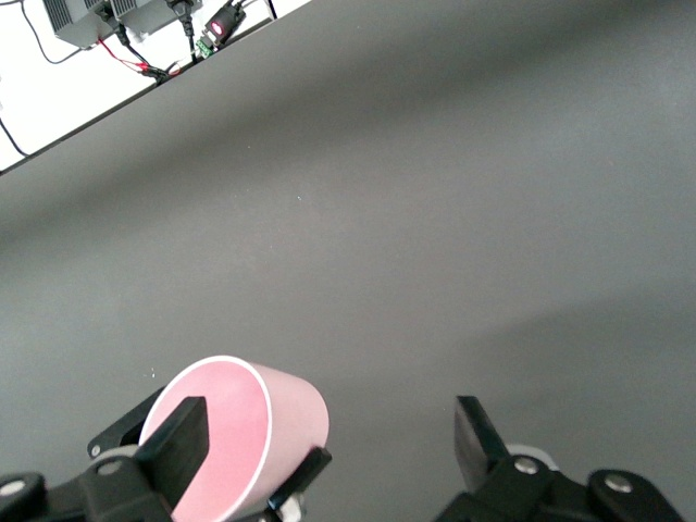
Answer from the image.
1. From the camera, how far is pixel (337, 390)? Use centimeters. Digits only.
60.0
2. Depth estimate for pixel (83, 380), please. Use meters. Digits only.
0.727
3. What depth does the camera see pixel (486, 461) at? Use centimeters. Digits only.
11.2
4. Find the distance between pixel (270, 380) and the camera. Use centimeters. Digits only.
23.1
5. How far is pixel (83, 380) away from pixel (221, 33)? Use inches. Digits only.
24.3
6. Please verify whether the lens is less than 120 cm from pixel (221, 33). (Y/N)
Y
